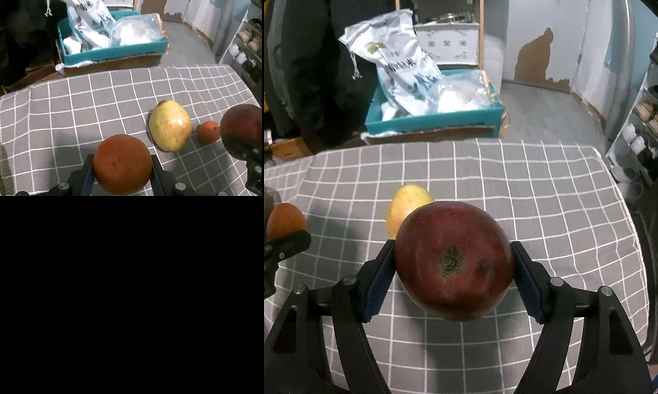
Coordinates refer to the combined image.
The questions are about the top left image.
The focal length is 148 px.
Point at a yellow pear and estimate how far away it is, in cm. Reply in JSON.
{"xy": [170, 125], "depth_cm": 20.5}
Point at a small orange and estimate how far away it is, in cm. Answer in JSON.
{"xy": [209, 132], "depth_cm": 23.6}
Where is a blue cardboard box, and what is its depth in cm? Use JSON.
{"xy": [112, 52], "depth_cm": 40.1}
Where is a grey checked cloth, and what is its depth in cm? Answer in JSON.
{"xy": [74, 111], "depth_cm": 25.2}
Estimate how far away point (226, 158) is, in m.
0.245
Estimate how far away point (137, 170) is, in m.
0.090
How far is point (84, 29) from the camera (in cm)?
39.5
